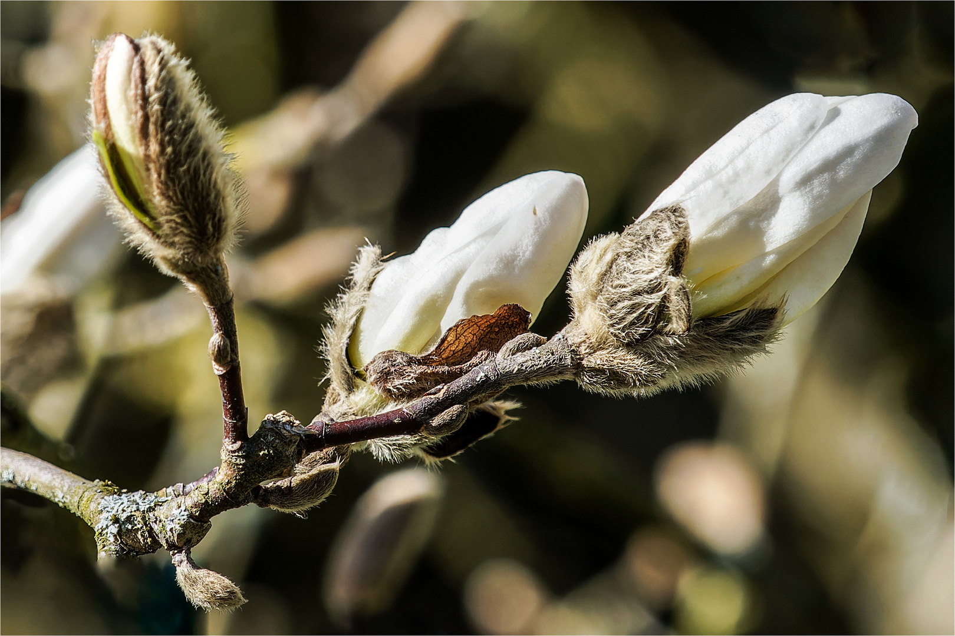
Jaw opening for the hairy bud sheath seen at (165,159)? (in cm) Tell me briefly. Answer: The hairy bud sheath seen at (165,159) measures 1.1 centimetres across.
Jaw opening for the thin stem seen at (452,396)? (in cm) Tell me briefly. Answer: The thin stem seen at (452,396) measures 0.3 centimetres across.
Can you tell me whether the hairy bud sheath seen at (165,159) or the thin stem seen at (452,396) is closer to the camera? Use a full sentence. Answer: Comparing the hairy bud sheath seen at (165,159) and the thin stem seen at (452,396), the smaller distance from the camera belongs to the hairy bud sheath.
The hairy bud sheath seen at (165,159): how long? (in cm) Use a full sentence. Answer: The overall length of the hairy bud sheath seen at (165,159) works out to 2.7 centimetres.
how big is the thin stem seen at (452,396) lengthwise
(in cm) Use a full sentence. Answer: Physically, the thin stem seen at (452,396) is about 3.4 centimetres in length.
